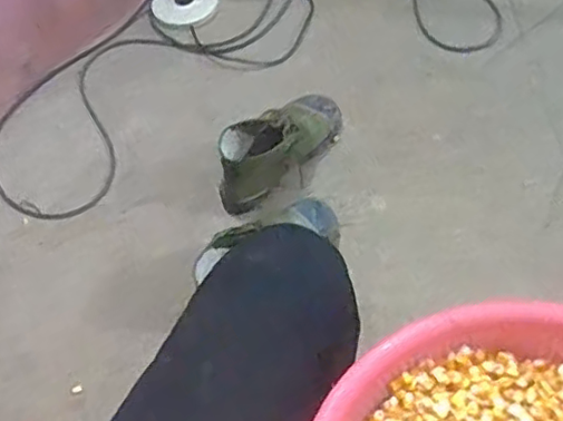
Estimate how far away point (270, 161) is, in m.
0.997
